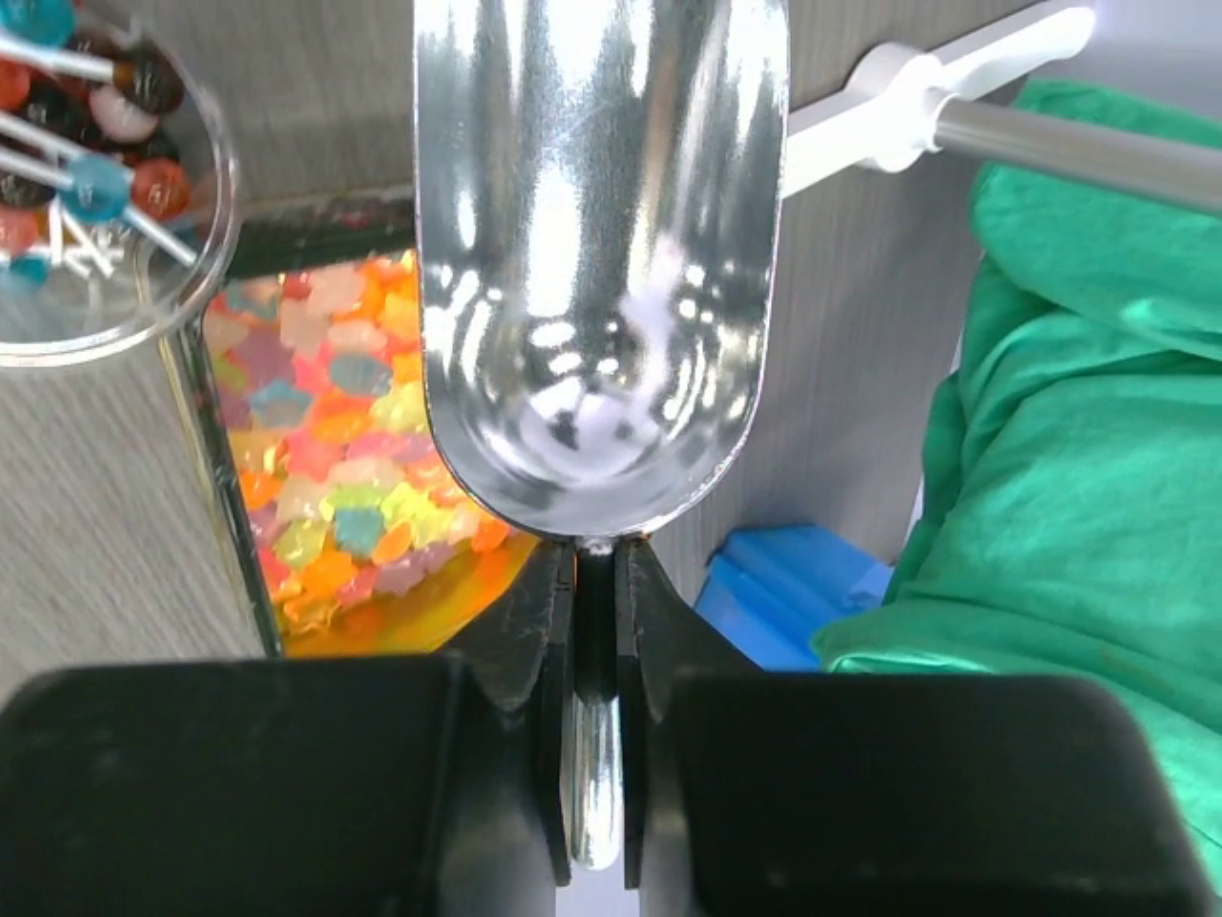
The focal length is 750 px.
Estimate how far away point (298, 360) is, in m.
0.24
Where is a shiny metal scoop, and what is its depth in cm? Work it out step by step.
Pixel: (600, 138)
Edges: (421, 269), (772, 269)
Span in pixels = 772 - 421 = 351 px
Actual span ≈ 6.0 cm
Depth = focal length * actual span / span in pixels = 750 * 6.0 / 351 = 12.8 cm
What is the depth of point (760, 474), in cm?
50.8
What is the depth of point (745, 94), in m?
0.12
